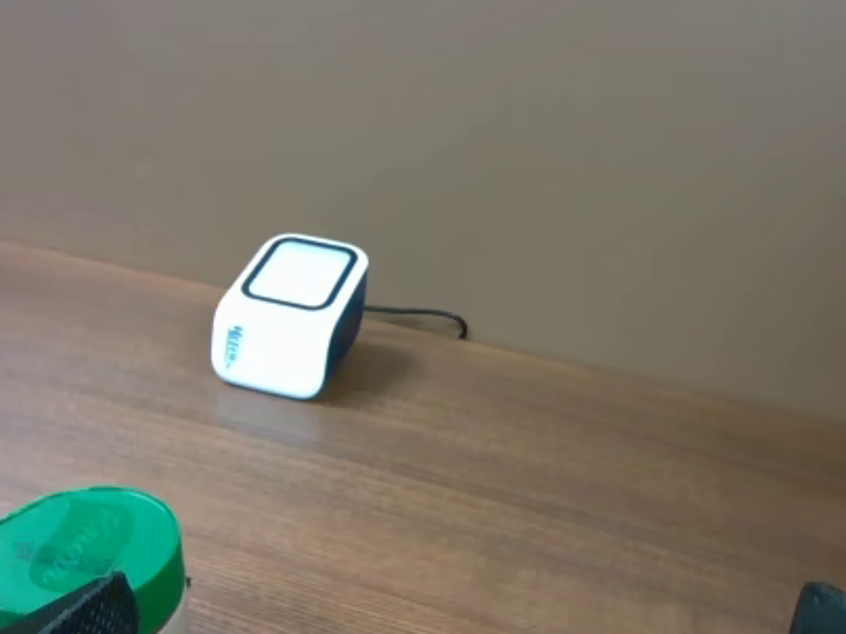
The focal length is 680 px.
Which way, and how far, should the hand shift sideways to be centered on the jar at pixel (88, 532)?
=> 132mm to the left.
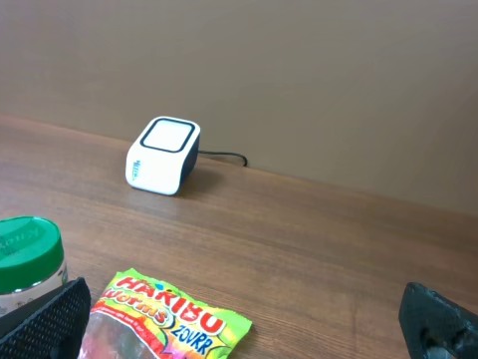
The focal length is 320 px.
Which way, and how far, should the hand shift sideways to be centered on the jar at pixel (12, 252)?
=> 172mm to the left.
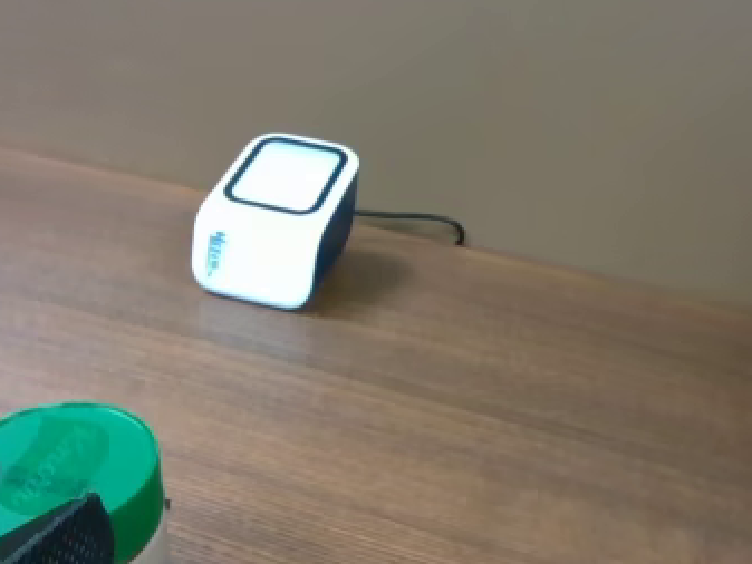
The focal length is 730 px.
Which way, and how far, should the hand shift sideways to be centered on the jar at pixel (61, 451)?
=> 132mm to the left.
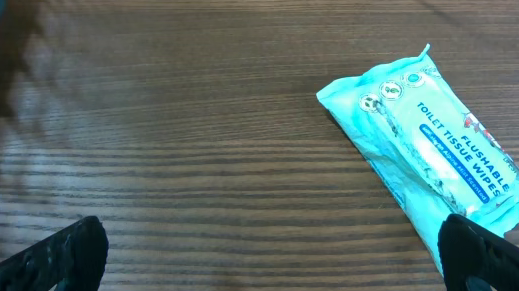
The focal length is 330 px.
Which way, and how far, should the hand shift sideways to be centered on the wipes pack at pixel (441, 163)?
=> 91mm to the right.
